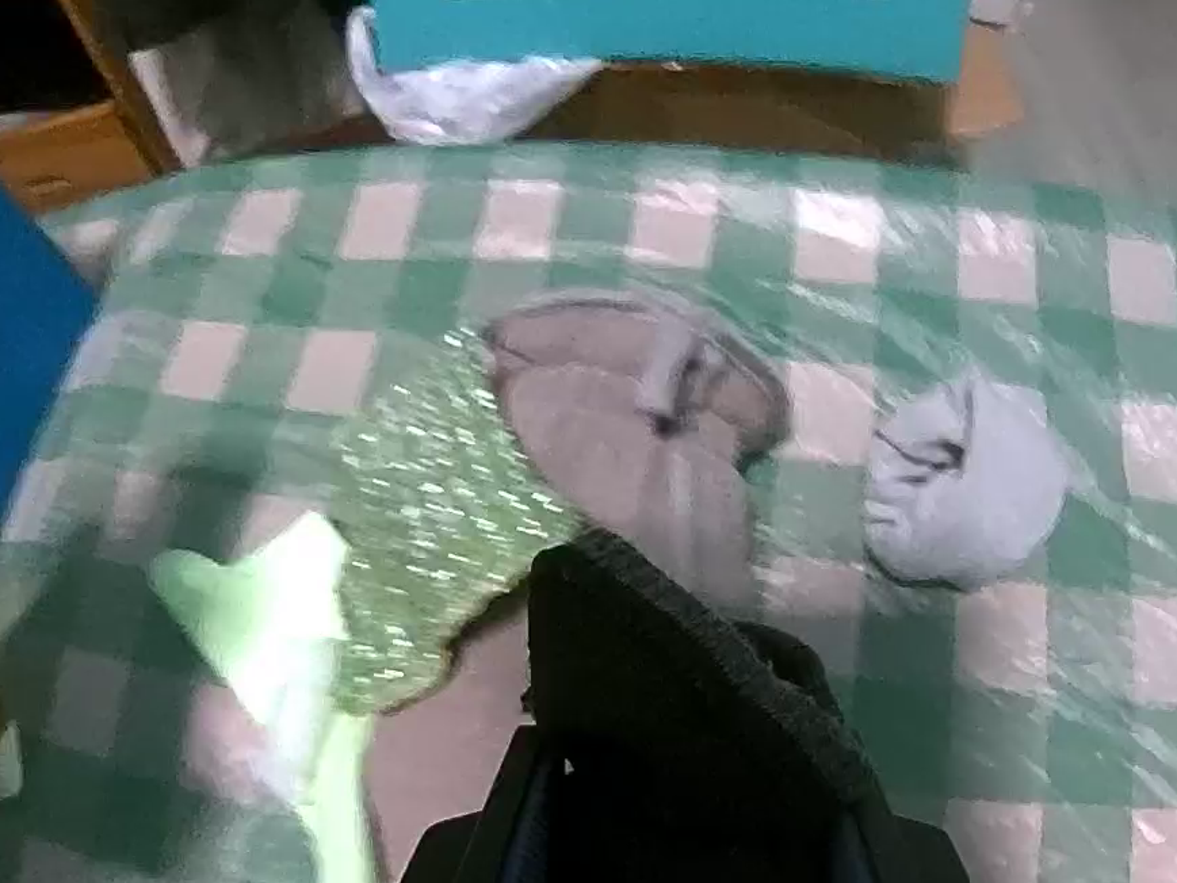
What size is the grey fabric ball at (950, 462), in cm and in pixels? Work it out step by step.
Physical size ≈ 5.9 cm
Endpoints: (918, 392), (1002, 577)
Apparent size = √((1002 − 918)² + (577 − 392)²) = 203 px
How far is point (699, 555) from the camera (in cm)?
22.0
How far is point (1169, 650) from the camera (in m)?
0.235
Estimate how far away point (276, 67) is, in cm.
66.0
